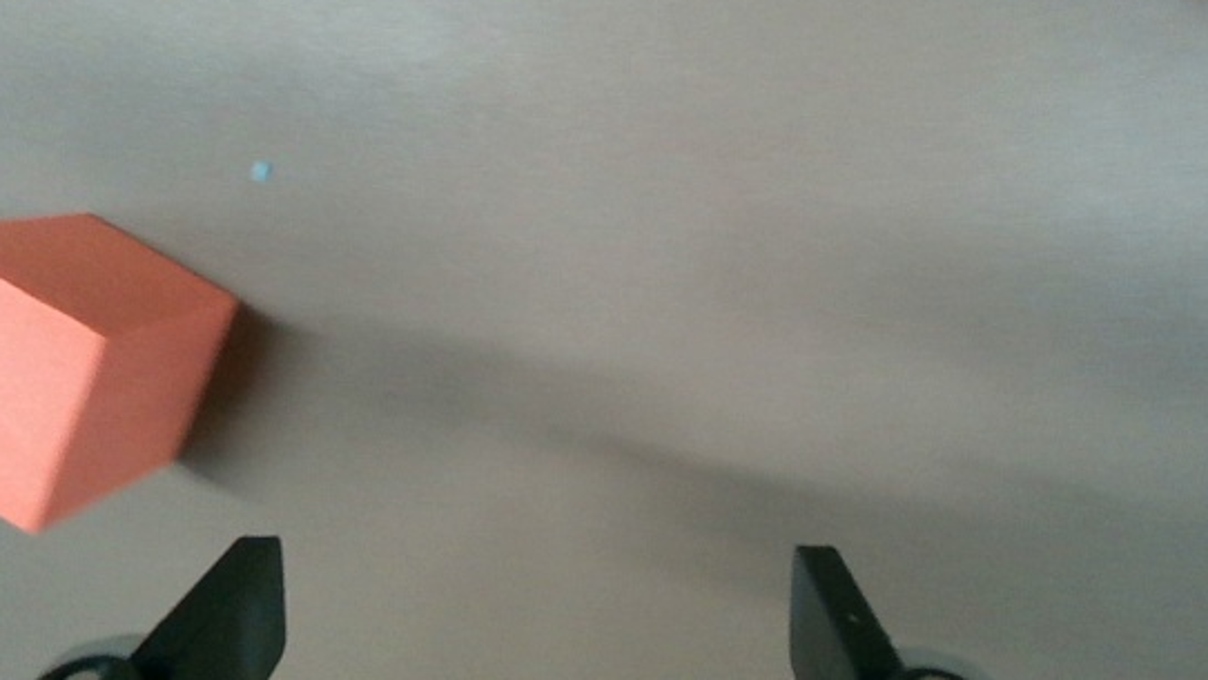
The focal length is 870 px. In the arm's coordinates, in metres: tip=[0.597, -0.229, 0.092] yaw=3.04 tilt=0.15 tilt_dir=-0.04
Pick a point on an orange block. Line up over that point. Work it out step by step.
Orange block: at (47, 351)
Where the gripper would land: (608, 436)
Gap right in the picture ≈ -0.139 m
Gap up in the picture ≈ 0.035 m
Picture right, in the arm's axes = (cos(yaw), sin(yaw)) = (cos(3.04), sin(3.04)) = (-0.995, 0.101)
Picture up, in the arm's axes = (-sin(yaw), cos(yaw)) = (-0.101, -0.995)
Move = gap right × picture right + gap up × picture up = -0.139 × (-0.995, 0.101) + 0.035 × (-0.101, -0.995) = (0.135, -0.049) m
New position = tip + move = (0.597, -0.229) + (0.135, -0.049) = (0.732, -0.278) m
Distance to move = √(0.135² + (-0.049)²) = 0.144 m
Lined up before moving (within 0.02 m)? 0.144 ≥ 0.02, so no
